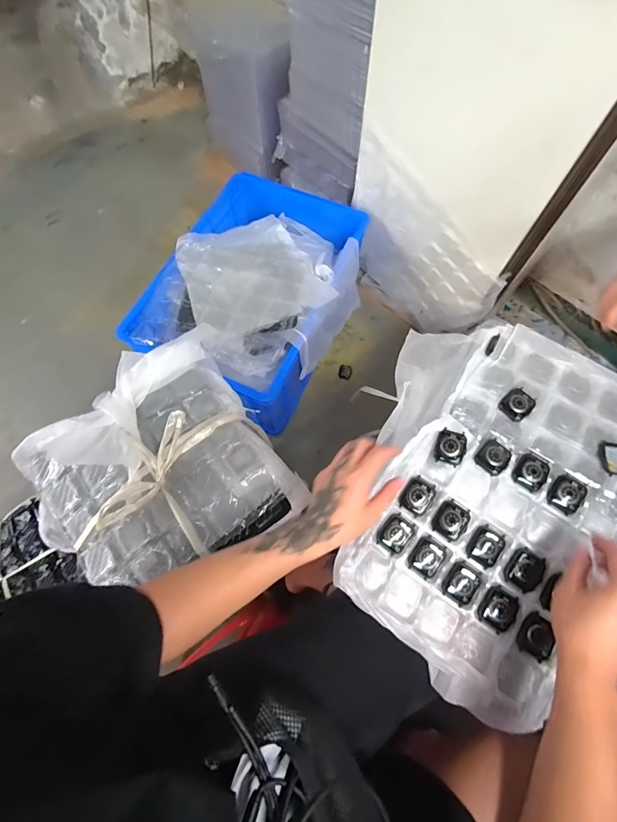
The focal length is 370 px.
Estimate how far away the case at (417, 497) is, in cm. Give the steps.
Opposite edges: (426, 481), (408, 511)
Real size ~ 4.6 cm
Size in the image = sqrt((426 - 408)**2 + (511 - 481)**2) = 35 px
Distance from the camera = focal length * real size / size in the image = 370 * 4.6 / 35 = 48.6 cm
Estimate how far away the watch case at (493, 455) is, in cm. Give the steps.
Opposite edges: (480, 447), (506, 467)
Real size ~ 4.4 cm
Size in the image = sqrt((506 - 480)**2 + (467 - 447)**2) = 33 px
Distance from the camera = focal length * real size / size in the image = 370 * 4.4 / 33 = 49.3 cm
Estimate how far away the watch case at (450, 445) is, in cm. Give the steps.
Opposite edges: (456, 432), (446, 463)
Real size ~ 4.4 cm
Size in the image = sqrt((456 - 446)**2 + (463 - 432)**2) = 33 px
Distance from the camera = focal length * real size / size in the image = 370 * 4.4 / 33 = 49.3 cm
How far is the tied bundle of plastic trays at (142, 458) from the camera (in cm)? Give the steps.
Opposite edges: (41, 538), (240, 400)
Real size ~ 40.5 cm
Size in the image = sqrt((240 - 41)**2 + (538 - 400)**2) = 242 px
Distance from the camera = focal length * real size / size in the image = 370 * 40.5 / 242 = 61.9 cm
